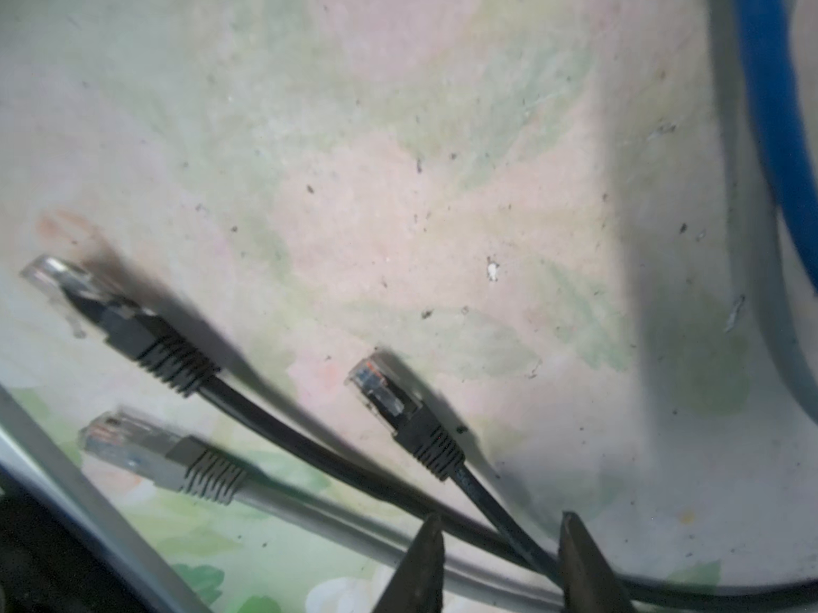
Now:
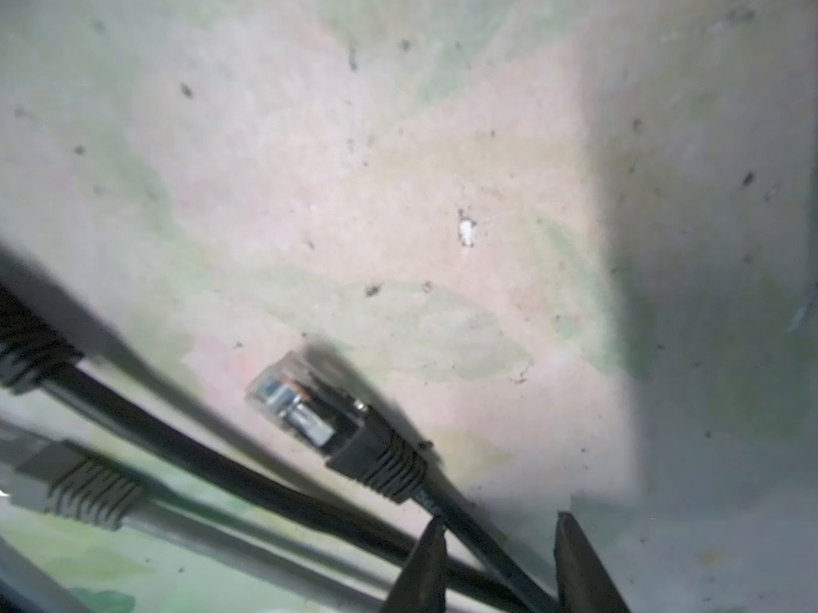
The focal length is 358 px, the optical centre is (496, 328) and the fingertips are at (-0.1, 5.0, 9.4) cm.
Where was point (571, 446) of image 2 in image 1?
[572, 425]
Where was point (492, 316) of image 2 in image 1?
[511, 329]
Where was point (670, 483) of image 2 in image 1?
[650, 453]
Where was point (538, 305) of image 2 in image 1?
[543, 320]
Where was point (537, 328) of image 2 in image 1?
[543, 336]
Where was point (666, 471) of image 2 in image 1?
[646, 443]
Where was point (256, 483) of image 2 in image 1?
[336, 463]
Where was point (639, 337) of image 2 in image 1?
[617, 340]
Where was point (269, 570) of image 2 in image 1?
[342, 535]
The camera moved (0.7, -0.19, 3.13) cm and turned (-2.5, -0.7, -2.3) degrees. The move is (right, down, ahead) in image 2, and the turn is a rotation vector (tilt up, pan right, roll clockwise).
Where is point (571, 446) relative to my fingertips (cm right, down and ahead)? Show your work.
Match in image 1: (572, 425)
Lens distortion: small
With the camera's turn undone = (572, 425) rotated by (2.5, 0.7, 2.3) degrees = (572, 412)
Disparity in y = 412 − 446 = -34 px
Pixels from centre = 412 − 328 = 84 px
Depth = (focal length × move down − pixels from centre × move ahead) / disparity = (358 × (-0.19) − 84 × 3.13) / (-34) = (-68.02 − 262.92) / (-34) = -330.94 / (-34) = 9.7 cm
Right of the camera ≈ 2.0 cm
Down from the camera ≈ 3.0 cm
Offset = (right, down, depth) − fingertips = (2.0, 3.0, 9.7) − (-0.1, 5.0, 9.4) = (2.1, -2.0, 0.3) cm
Between the fingers? maybe
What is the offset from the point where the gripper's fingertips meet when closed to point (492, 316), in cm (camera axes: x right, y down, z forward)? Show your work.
Match in image 1: (511, 329)
Lens distortion: small
With the camera's turn undone = (511, 329) rotated by (2.5, 0.7, 2.3) degrees = (516, 314)
Disparity in x = 516 − 492 = 24 px
Pixels from centre = 516 − 496 = 20 px
Depth = (focal length × move right − pixels from centre × move ahead) / disparity = (358 × 0.7 − 20 × 3.13) / 24 = (250.6 − 62.6) / 24 = 188 / 24 = 7.8 cm
Right of the camera = (x − centre x) × depth / focal length = (492 − 496) × 7.8 / 358 = -0.1 cm
Down from the camera = (y − centre y) × depth / focal length = (316 − 328) × 7.8 / 358 = -0.3 cm
Offset = (right, down, depth) − fingertips = (-0.1, -0.3, 7.8) − (-0.1, 5.0, 9.4) = (0.0, -5.3, -1.6) cm
Between the fingers? no
